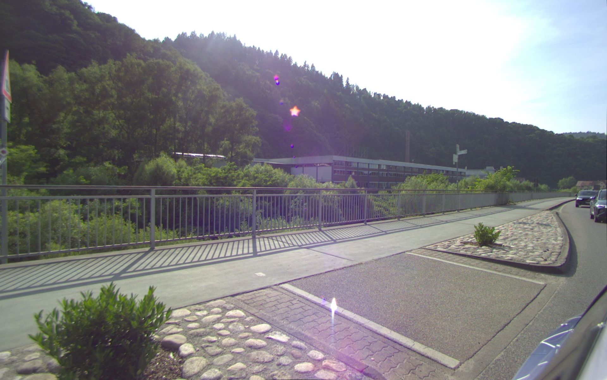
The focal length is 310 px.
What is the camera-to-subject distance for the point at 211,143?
7265cm

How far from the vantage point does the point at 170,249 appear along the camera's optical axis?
79.3ft

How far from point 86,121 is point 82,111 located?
15.3 ft

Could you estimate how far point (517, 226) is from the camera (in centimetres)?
1121

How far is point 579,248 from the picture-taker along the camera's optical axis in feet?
26.7

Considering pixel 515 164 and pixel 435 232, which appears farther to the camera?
pixel 515 164

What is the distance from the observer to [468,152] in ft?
56.6

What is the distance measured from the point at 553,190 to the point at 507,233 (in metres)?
60.7

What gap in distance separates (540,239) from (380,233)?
4.20 metres

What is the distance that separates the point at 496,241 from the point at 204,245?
71.8 ft

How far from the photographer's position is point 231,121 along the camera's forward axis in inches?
3004

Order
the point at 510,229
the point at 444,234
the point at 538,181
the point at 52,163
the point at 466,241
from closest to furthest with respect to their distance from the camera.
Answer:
the point at 466,241, the point at 444,234, the point at 510,229, the point at 538,181, the point at 52,163

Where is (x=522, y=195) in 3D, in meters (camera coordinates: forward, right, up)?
(32.79, 23.32, -0.88)

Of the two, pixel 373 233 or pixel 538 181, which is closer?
pixel 373 233

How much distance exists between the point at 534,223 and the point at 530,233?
3.80m

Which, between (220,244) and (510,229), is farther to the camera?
(220,244)

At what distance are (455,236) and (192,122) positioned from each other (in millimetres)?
65355

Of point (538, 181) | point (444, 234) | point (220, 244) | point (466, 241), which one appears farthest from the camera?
point (538, 181)

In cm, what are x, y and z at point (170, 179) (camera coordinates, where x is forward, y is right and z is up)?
(3581, -1471, 82)

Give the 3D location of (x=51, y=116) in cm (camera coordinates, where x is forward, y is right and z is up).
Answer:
(5034, -3981, 1080)

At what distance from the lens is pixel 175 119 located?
68.5m

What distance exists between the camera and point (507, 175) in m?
27.6

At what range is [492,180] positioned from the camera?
25.8 meters
